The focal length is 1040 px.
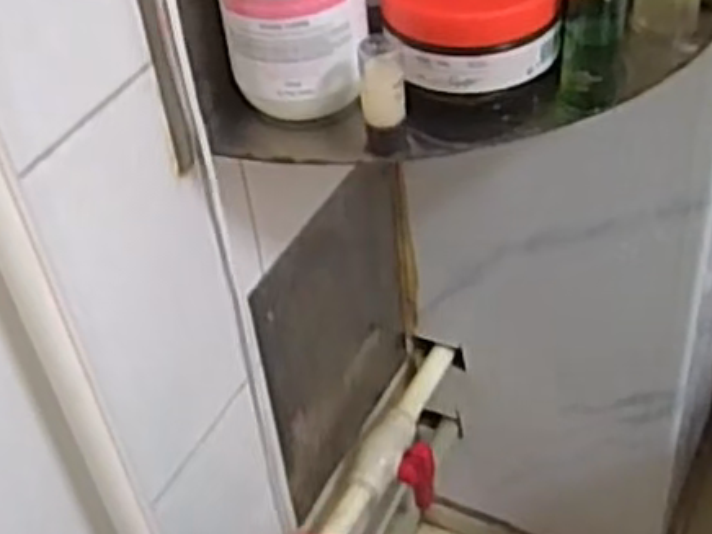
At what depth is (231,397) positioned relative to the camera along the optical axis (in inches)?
26.90

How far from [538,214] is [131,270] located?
0.37m

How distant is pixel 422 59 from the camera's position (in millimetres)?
518

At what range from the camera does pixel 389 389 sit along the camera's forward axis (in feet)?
3.12

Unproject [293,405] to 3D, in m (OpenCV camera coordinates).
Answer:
(-0.047, 0.104, 0.779)

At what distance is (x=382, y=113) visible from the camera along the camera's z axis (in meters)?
0.51

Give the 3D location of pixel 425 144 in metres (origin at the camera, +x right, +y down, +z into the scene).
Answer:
(0.036, -0.064, 0.539)

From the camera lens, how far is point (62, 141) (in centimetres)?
47.7

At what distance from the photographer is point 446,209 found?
0.84m

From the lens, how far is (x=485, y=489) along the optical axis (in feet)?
3.56

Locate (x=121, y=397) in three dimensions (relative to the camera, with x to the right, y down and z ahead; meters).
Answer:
(-0.130, 0.072, 0.575)

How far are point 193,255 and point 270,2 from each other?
6.63 inches

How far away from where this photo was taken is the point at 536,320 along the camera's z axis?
2.897ft

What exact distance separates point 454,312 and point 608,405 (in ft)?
0.51

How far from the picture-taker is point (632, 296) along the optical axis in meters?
0.80
